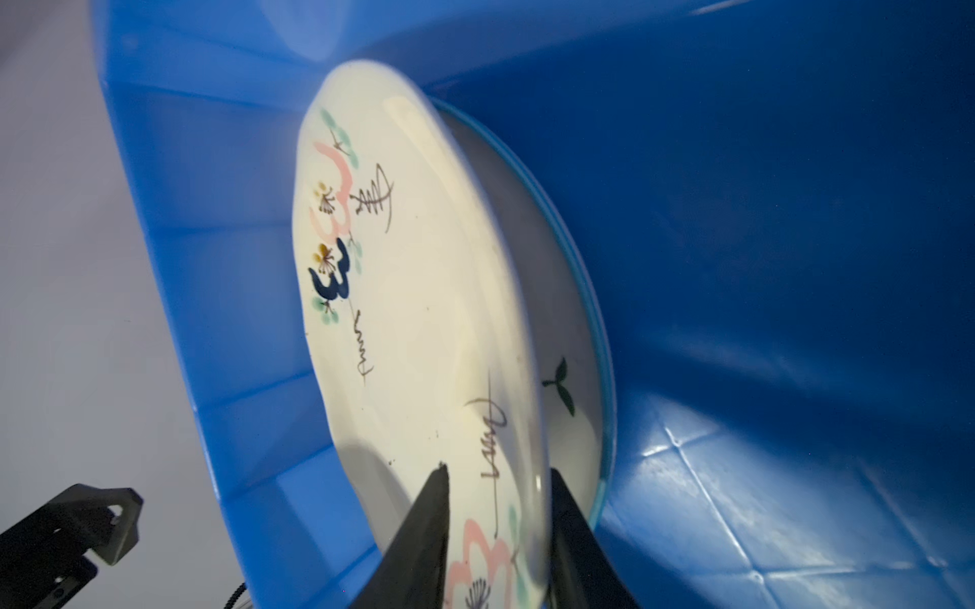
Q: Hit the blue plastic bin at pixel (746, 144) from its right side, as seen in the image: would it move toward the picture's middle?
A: yes
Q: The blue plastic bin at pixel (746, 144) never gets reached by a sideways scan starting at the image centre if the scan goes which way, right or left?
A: left
